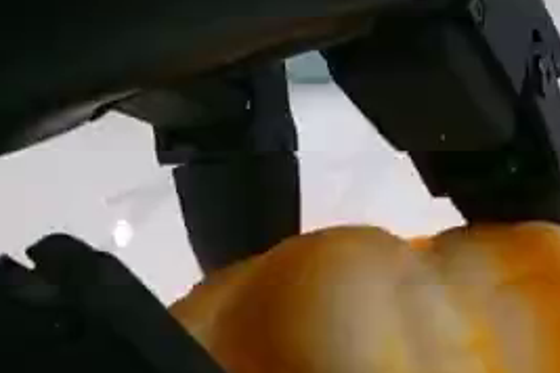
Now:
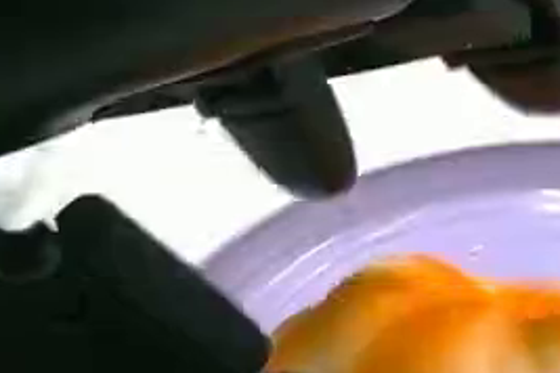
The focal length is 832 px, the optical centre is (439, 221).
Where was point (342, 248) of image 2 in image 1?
out of view
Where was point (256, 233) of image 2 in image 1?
out of view
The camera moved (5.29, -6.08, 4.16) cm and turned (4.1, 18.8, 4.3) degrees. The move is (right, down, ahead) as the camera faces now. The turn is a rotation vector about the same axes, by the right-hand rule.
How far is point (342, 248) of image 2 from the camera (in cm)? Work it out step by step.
Same point in image 1: out of view, so can't triangulate
Depth by eye ≈ 26.9 cm
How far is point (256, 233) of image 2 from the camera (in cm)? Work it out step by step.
Same point in image 1: out of view, so can't triangulate
Depth by eye ≈ 25.8 cm
